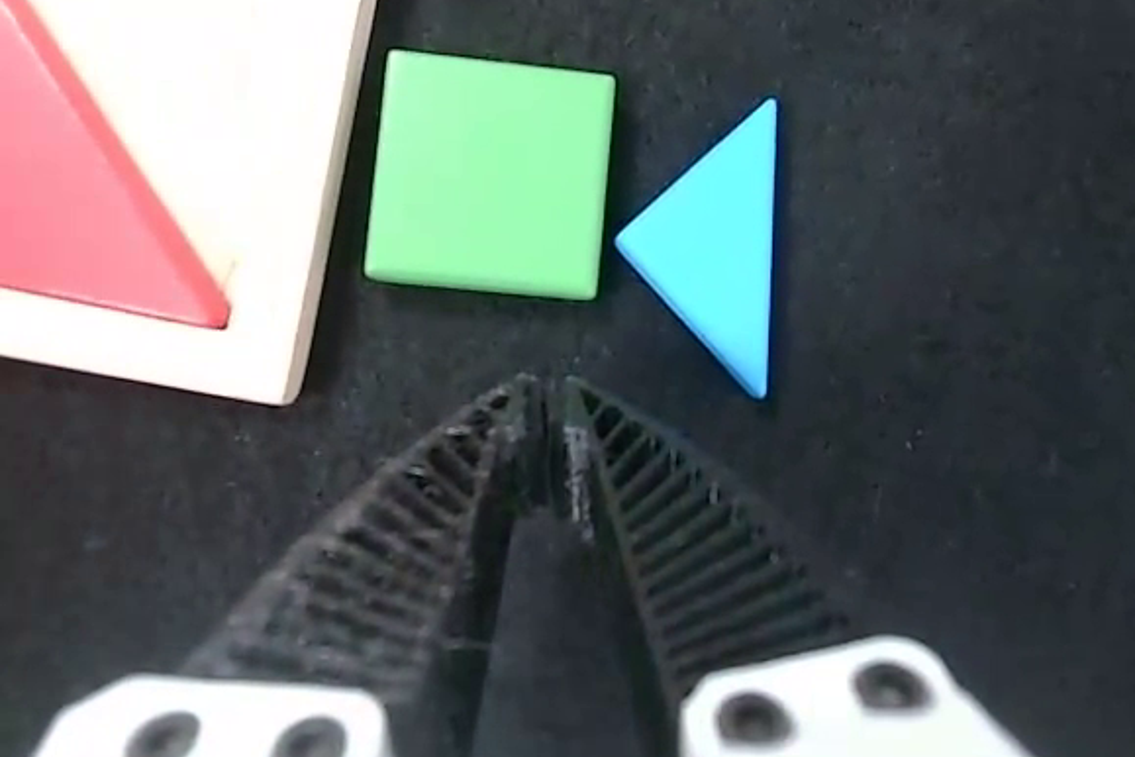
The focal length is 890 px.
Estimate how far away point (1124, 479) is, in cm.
15.6
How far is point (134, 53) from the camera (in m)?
0.147
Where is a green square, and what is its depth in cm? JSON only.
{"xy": [491, 177], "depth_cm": 14.2}
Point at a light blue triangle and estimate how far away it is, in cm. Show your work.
Pixel: (716, 248)
Edge pixels: (616, 244), (773, 248)
Size in pixels = sqrt((773 - 616)^2 + (248 - 244)^2) = 157 px
Physical size ≈ 2.6 cm
Distance from the camera = focal length * physical size / size in pixels = 890 * 2.6 / 157 = 14.7 cm
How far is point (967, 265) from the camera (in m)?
0.156
